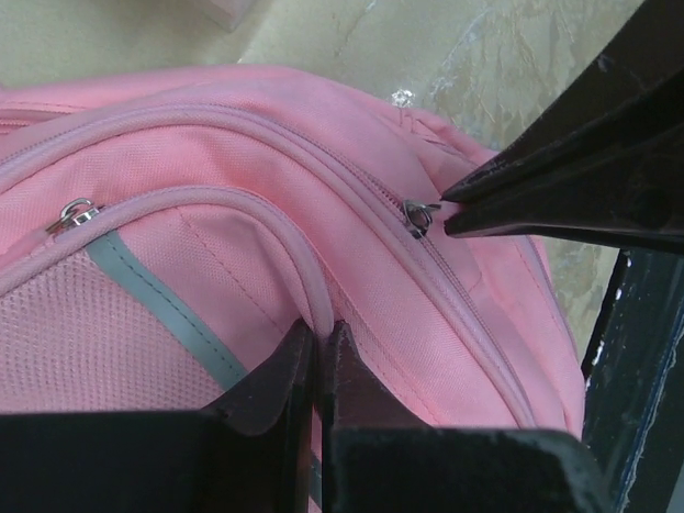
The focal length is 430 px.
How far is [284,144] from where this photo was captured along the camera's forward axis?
0.140 m

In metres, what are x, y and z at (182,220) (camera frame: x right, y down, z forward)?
(-0.051, -0.012, 0.138)

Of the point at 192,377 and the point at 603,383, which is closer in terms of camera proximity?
the point at 192,377

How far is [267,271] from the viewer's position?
0.142m

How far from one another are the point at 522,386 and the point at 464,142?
115 millimetres

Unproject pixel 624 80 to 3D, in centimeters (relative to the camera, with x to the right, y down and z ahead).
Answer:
(5.6, -3.5, 8.4)

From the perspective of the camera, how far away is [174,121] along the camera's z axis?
0.139m

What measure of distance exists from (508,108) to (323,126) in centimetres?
17.3

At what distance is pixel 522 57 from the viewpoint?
0.270 meters

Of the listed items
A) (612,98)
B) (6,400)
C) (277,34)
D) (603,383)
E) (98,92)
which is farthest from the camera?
(603,383)

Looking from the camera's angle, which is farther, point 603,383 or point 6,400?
point 603,383

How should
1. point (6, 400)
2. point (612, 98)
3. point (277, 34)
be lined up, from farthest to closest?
point (277, 34) → point (6, 400) → point (612, 98)

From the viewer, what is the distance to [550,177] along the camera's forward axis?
0.350 feet

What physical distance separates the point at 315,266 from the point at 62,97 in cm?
11.3

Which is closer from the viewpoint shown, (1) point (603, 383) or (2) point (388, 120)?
(2) point (388, 120)

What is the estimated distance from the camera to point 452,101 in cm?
26.0

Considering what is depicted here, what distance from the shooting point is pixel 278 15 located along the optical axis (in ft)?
0.752

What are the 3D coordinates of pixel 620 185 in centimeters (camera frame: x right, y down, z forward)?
(5.8, -1.5, 8.7)

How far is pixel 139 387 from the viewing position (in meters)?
0.136

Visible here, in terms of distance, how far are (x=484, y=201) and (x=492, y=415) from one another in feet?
0.275

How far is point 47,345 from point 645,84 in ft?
0.556

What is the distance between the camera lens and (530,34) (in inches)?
10.67

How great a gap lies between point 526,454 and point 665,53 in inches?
3.16
